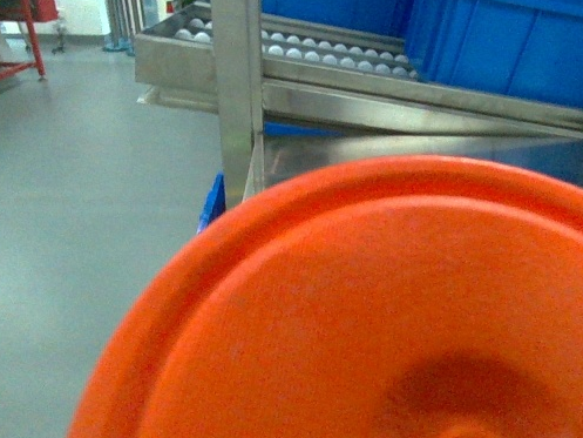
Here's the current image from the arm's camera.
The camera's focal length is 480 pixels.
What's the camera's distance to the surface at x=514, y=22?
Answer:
~73.2 cm
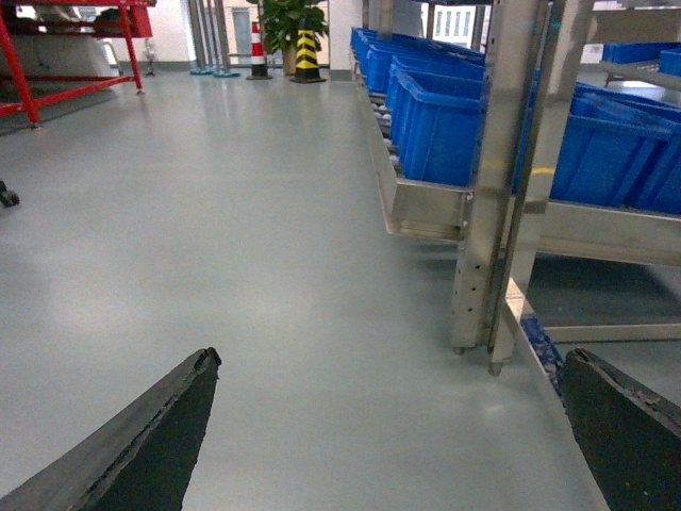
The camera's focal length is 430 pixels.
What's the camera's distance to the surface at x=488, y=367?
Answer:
~86.9 cm
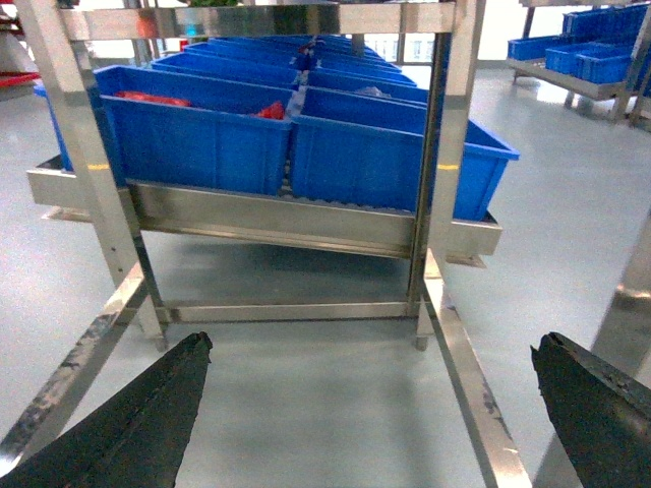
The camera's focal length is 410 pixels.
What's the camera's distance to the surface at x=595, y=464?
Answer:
~7.9 cm
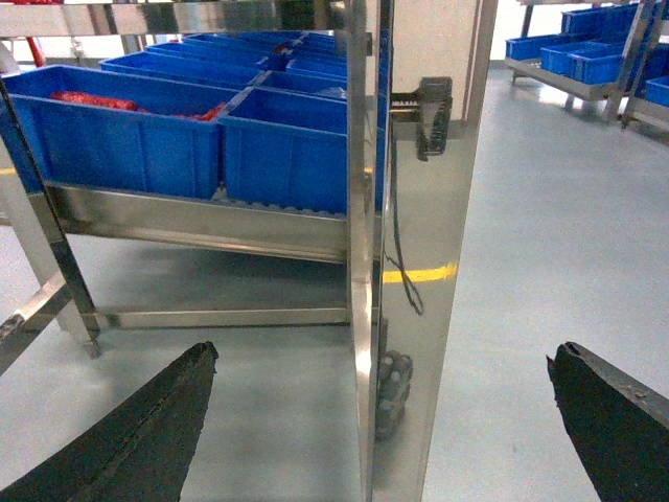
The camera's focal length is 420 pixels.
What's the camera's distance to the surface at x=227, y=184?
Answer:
~87.1 cm
